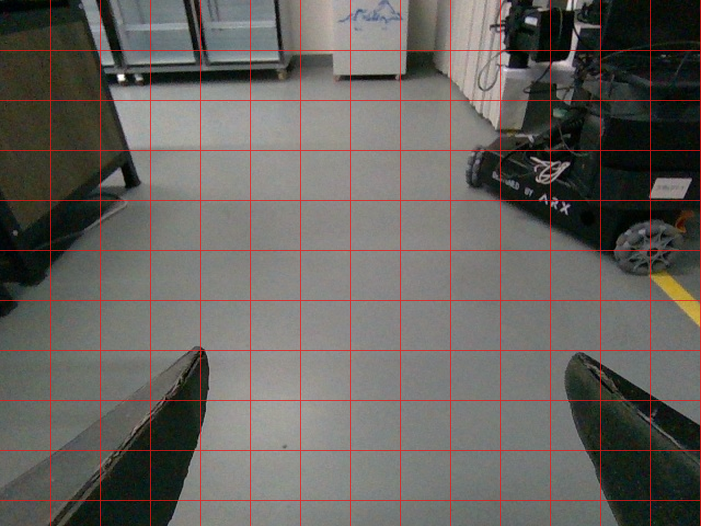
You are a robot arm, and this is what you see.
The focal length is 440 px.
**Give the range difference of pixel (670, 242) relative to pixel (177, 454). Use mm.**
916 mm

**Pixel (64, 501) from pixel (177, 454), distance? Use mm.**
27 mm

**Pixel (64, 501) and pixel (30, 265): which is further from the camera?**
pixel (30, 265)

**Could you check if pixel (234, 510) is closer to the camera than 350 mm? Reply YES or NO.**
NO

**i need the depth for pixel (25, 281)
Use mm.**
1092 mm

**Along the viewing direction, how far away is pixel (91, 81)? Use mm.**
1368 mm

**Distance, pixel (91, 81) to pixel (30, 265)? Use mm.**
651 mm

